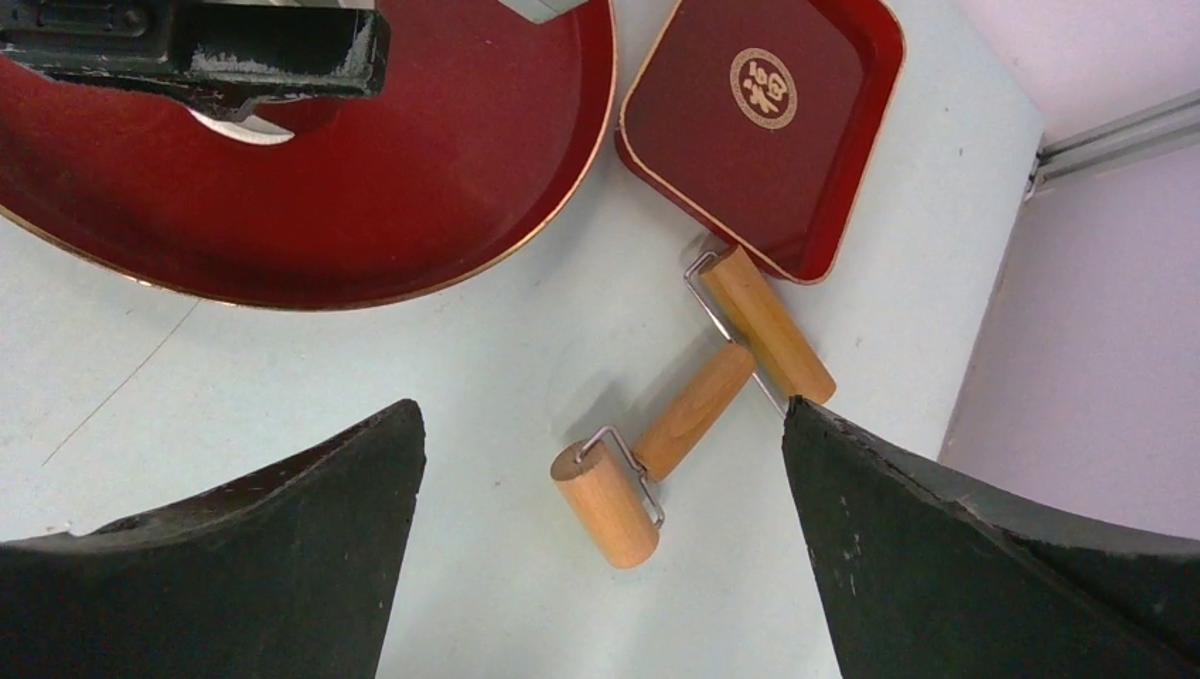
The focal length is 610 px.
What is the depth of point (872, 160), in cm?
43.6
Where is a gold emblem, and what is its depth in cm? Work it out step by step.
Position in the image: (760, 78)
Endpoints: (739, 52), (786, 123)
Span in the image = √((786 − 739)² + (123 − 52)²) = 85 px
Actual span ≈ 5.4 cm
Depth = focal length × actual span ÷ span in the image = 610 × 5.4 ÷ 85 = 38.8 cm
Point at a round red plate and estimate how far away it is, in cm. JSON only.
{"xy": [351, 218], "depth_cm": 27.8}
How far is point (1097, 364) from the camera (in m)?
0.442
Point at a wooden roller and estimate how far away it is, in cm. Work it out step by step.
Position in the image: (730, 276)
Endpoints: (750, 345), (790, 316)
Span in the image = √((790 − 750)² + (345 − 316)²) = 49 px
Actual span ≈ 2.8 cm
Depth = focal length × actual span ÷ span in the image = 610 × 2.8 ÷ 49 = 34.9 cm
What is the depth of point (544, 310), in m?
0.314
